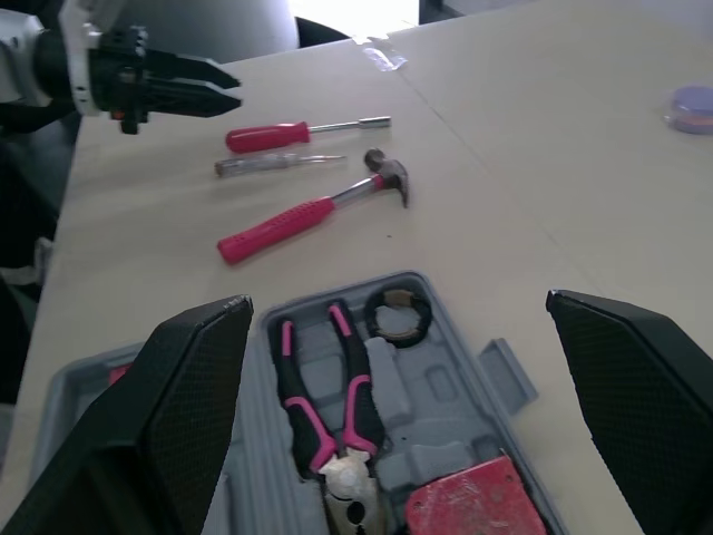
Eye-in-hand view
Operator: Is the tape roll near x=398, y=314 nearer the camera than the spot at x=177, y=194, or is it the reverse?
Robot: That's the tape roll near x=398, y=314.
